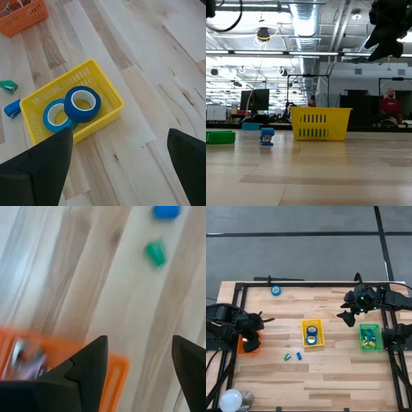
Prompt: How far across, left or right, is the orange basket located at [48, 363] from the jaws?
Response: left by 11.0 cm

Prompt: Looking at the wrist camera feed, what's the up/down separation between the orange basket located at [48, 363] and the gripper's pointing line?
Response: down by 9.4 cm

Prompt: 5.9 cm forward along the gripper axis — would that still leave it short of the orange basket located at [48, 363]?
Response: yes

